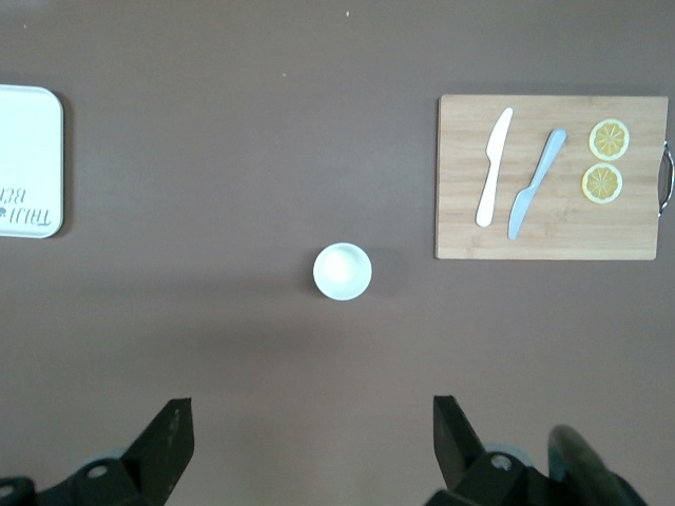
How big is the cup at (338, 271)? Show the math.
True span: about 8.4 cm
Edges: (312, 271), (371, 271)
Span in pixels = 371 - 312 = 59 px
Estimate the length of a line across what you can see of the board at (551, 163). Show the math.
True span: about 24.1 cm
Edges: (550, 259), (552, 95)
Span in pixels = sqrt((552 - 550)^2 + (259 - 95)^2) = 164 px
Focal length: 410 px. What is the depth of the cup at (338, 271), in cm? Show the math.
Distance from the camera = focal length * true span / span in pixels = 410 * 8.4 / 59 = 58.4 cm
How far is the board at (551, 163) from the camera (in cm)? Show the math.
Distance from the camera = focal length * true span / span in pixels = 410 * 24.1 / 164 = 60.2 cm
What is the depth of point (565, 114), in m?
0.592
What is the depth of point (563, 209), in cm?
60.3
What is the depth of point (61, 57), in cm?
59.5
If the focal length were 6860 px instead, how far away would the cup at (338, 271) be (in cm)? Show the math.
Distance from the camera = focal length * true span / span in pixels = 6860 * 8.4 / 59 = 976.7 cm
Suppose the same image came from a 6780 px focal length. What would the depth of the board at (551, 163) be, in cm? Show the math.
Distance from the camera = focal length * true span / span in pixels = 6780 * 24.1 / 164 = 996.3 cm
